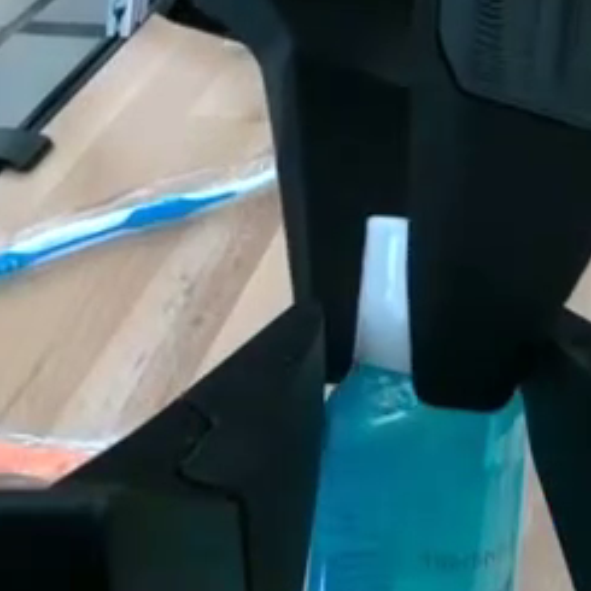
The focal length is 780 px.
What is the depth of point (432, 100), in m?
0.086
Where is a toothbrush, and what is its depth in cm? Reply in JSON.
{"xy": [90, 230], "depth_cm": 37.7}
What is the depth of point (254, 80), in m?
0.460
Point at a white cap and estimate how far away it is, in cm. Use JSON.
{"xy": [384, 254], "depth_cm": 10.2}
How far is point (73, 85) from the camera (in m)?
0.500
